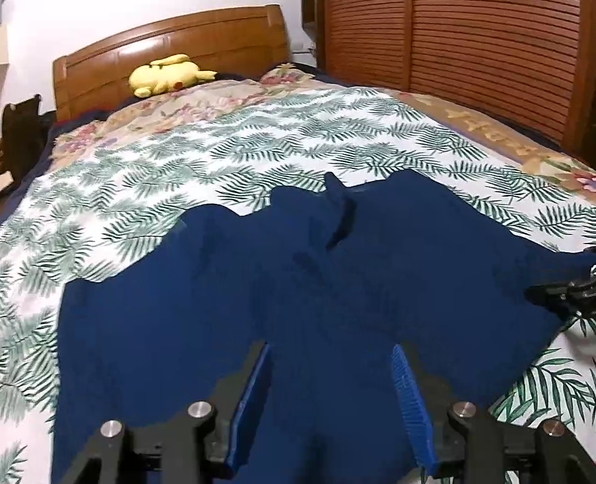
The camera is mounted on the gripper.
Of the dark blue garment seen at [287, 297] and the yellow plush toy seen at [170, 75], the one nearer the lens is the dark blue garment.
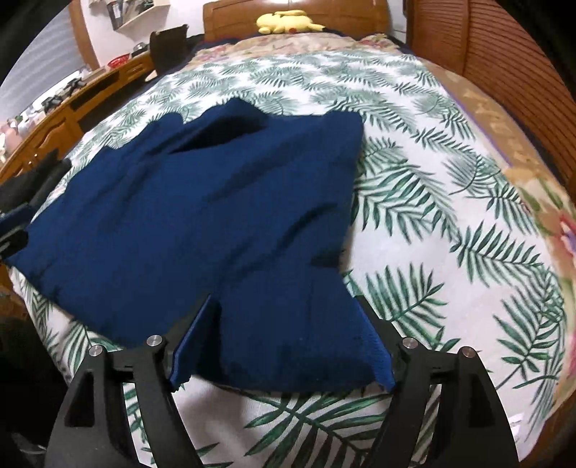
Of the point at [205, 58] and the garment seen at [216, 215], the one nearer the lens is the garment seen at [216, 215].
